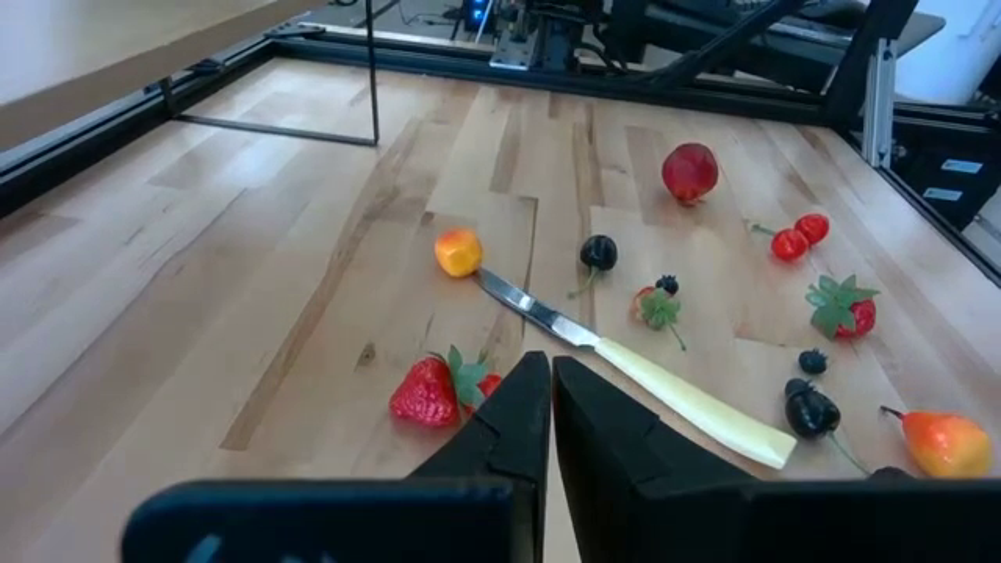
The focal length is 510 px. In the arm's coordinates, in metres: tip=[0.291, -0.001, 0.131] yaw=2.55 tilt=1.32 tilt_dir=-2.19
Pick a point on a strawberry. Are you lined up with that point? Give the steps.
Strawberry: pixel (423, 401)
Spot straight below the gripper: below the picture
Offset right in the picture ≈ -0.037 m
Offset up in the picture ≈ 0.084 m
Picture right, in the arm's axes = (cos(yaw), sin(yaw)) = (cos(2.55), sin(2.55)) = (-0.830, 0.558)
Picture up, in the arm's axes = (-sin(yaw), cos(yaw)) = (-0.558, -0.830)
Move = offset right · picture right + offset up · picture up = -0.037 · (-0.830, 0.558) + 0.084 · (-0.558, -0.830) = (-0.016, -0.090) m
Target = tip + move = (0.291, -0.001) + (-0.016, -0.090) = (0.275, -0.091) m
Length of the move = √((-0.016)² + (-0.090)²) = 0.091 m
Lined up (within 0.02 m)? 0.091 ≥ 0.02, so no
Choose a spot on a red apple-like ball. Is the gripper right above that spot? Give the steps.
Red apple-like ball: pixel (690, 171)
Spot straight below the gripper: below the picture
Offset right in the picture ≈ 0.153 m
Offset up in the picture ≈ 0.329 m
Picture right, in the arm's axes = (cos(yaw), sin(yaw)) = (cos(2.55), sin(2.55)) = (-0.830, 0.558)
Picture up, in the arm's axes = (-sin(yaw), cos(yaw)) = (-0.558, -0.830)
Move = offset right · picture right + offset up · picture up = 0.153 · (-0.830, 0.558) + 0.329 · (-0.558, -0.830) = (-0.311, -0.188) m
Target = tip + move = (0.291, -0.001) + (-0.311, -0.188) = (-0.020, -0.189) m
Length of the move = √((-0.311)² + (-0.188)²) = 0.363 m
Lined up (within 0.02 m)? 0.363 ≥ 0.02, so no
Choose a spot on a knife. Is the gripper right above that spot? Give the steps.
Knife: pixel (745, 435)
Spot straight below the gripper: below the picture
Offset right in the picture ≈ 0.119 m
Offset up in the picture ≈ 0.083 m
Picture right, in the arm's axes = (cos(yaw), sin(yaw)) = (cos(2.55), sin(2.55)) = (-0.830, 0.558)
Picture up, in the arm's axes = (-sin(yaw), cos(yaw)) = (-0.558, -0.830)
Move = offset right · picture right + offset up · picture up = 0.119 · (-0.830, 0.558) + 0.083 · (-0.558, -0.830) = (-0.145, -0.002) m
Target = tip + move = (0.291, -0.001) + (-0.145, -0.002) = (0.146, -0.003) m
Length of the move = √((-0.145)² + (-0.002)²) = 0.145 m
Lined up (within 0.02 m)? 0.145 ≥ 0.02, so no
